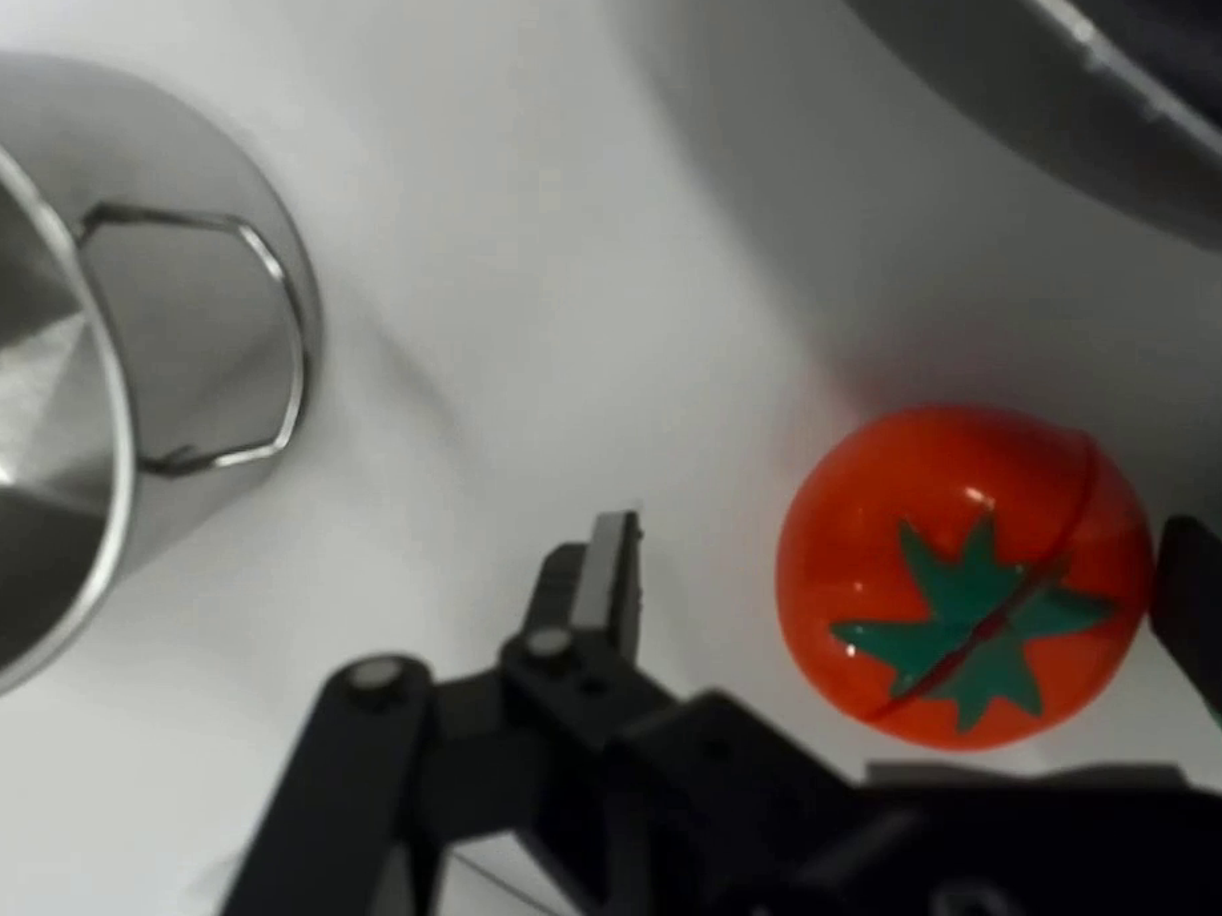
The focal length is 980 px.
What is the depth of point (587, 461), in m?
0.191
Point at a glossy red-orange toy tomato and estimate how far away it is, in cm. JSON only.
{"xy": [967, 547], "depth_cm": 14.3}
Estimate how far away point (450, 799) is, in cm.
11.1
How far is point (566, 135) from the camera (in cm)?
17.4
